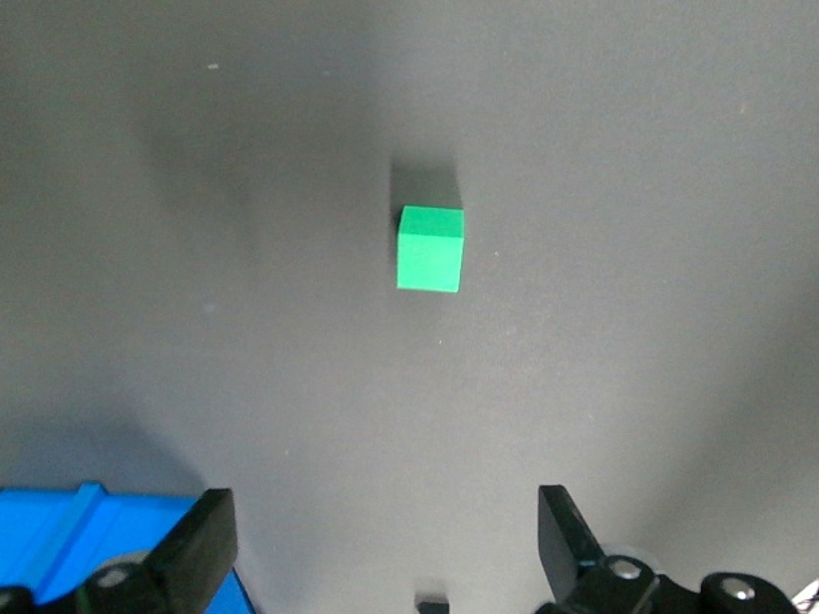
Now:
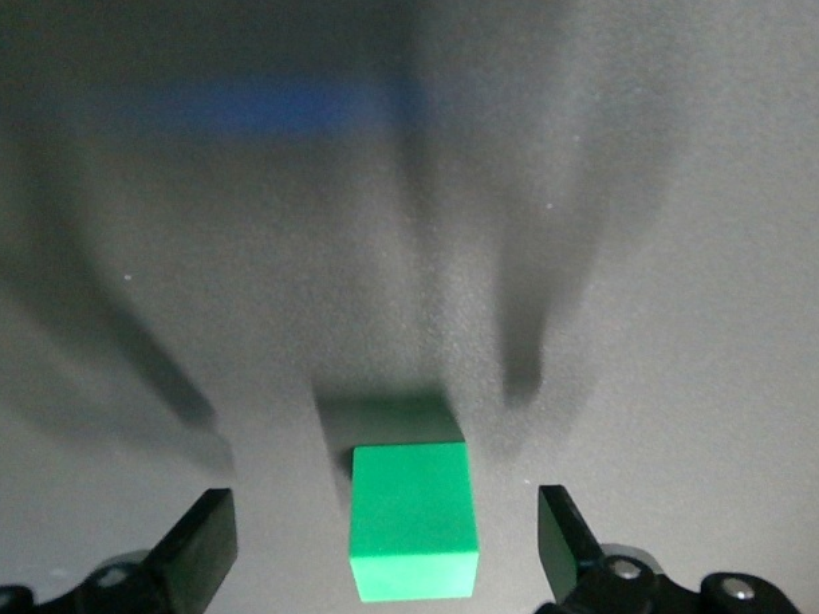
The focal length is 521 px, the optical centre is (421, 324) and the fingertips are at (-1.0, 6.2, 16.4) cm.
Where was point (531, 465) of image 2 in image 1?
[502, 233]
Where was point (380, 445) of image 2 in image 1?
[418, 205]
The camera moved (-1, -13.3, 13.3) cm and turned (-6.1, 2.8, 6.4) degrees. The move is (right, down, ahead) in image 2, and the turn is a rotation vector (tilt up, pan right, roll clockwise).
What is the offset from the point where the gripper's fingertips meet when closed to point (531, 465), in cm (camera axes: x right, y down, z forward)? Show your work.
Match in image 1: (502, 233)
Lens distortion: small
Corrected for the turn = (502, 233) rotated by (6.1, -2.8, -6.4) degrees = (464, 168)
Disparity in y = 168 - 465 = -297 px
Pixels from centre = 168 - 324 = -156 px
Depth = (focal length * move down - pixels from centre * move ahead) / disparity = (521 * (-13.3) - (-156) * 13.3) / (-297) = (-6929.3 - (-2074.8)) / (-297) = -4854.5 / (-297) = 16.3 cm
Right of the camera = (x - centre x) * depth / focal length = (531 - 421) * 16.3 / 521 = 3.4 cm
Down from the camera = (y - centre y) * depth / focal length = (465 - 324) * 16.3 / 521 = 4.4 cm
Offset = (right, down, depth) - fingertips = (3.4, 4.4, 16.3) - (-1.0, 6.2, 16.4) = (4.4, -1.8, -0.1) cm
Between the fingers? maybe
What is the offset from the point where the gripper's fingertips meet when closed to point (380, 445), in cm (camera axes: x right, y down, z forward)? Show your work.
Match in image 1: (418, 205)
Lens distortion: small
Corrected for the turn = (418, 205) rotated by (6.1, -2.8, -6.4) degrees = (375, 147)
Disparity in y = 147 - 445 = -298 px
Pixels from centre = 147 - 324 = -177 px
Depth = (focal length * move down - pixels from centre * move ahead) / disparity = (521 * (-13.3) - (-177) * 13.3) / (-298) = (-6929.3 - (-2354.1)) / (-298) = -4575.2 / (-298) = 15.4 cm
Right of the camera = (x - centre x) * depth / focal length = (380 - 421) * 15.4 / 521 = -1.2 cm
Down from the camera = (y - centre y) * depth / focal length = (445 - 324) * 15.4 / 521 = 3.6 cm
Offset = (right, down, depth) - fingertips = (-1.2, 3.6, 15.4) - (-1.0, 6.2, 16.4) = (-0.2, -2.6, -1.0) cm
Between the fingers? no
